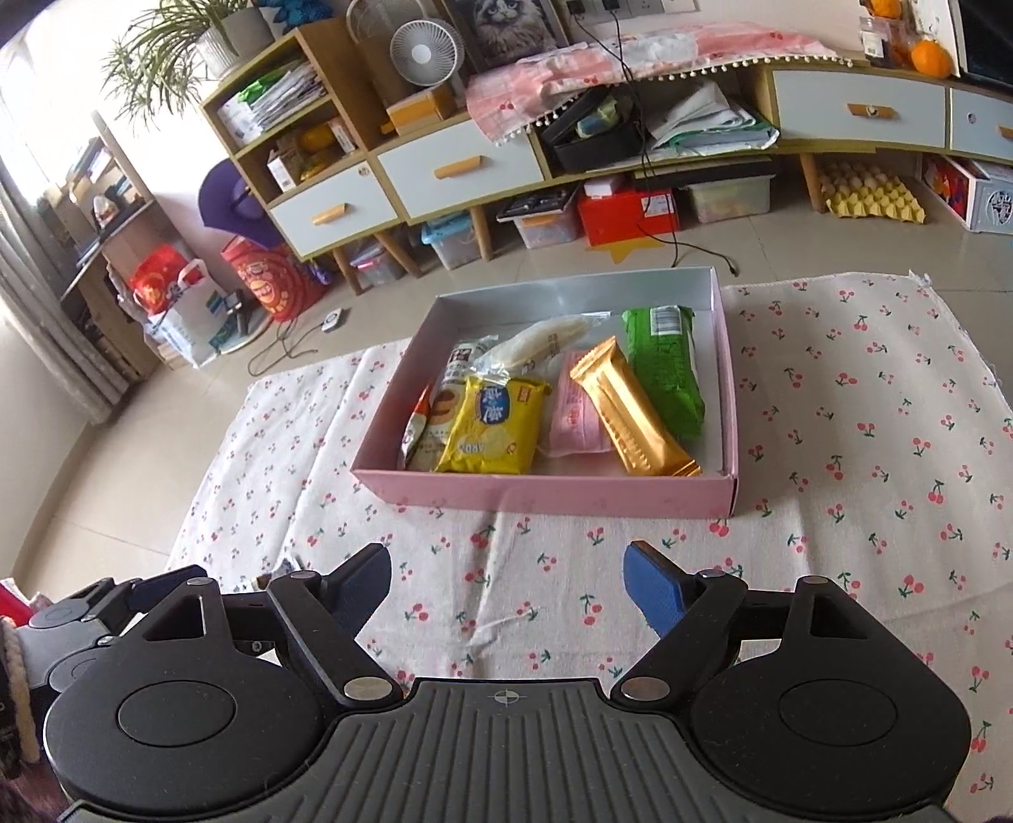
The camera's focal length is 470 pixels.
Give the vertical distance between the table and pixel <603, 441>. Measured up from the table, pixel <603, 441> is at 0.8 inches.
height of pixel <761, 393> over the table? Pixel <761, 393> is 0.0 inches above the table.
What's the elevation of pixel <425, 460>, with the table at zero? Measured up from the table, pixel <425, 460> is at 1.1 inches.
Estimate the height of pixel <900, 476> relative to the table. Measured up from the table, pixel <900, 476> is at 0.0 inches.
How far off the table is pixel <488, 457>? Pixel <488, 457> is 1.6 inches above the table.
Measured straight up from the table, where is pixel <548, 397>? Pixel <548, 397> is 0.9 inches above the table.
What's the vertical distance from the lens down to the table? The lens's height over the table is 10.0 inches.
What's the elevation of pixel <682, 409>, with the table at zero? Measured up from the table, pixel <682, 409> is at 1.2 inches.
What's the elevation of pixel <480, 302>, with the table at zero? Relative to the table, the height of pixel <480, 302> is 1.3 inches.
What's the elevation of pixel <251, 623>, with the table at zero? Pixel <251, 623> is 7.7 inches above the table.
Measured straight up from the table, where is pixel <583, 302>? Relative to the table, the height of pixel <583, 302> is 0.7 inches.
